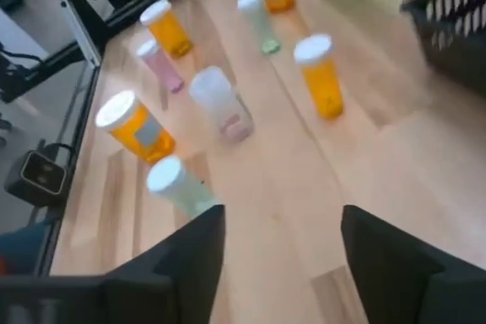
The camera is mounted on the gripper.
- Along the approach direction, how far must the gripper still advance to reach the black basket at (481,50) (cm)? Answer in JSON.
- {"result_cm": 8.8}
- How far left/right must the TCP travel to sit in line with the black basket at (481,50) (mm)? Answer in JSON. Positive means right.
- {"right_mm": 120}
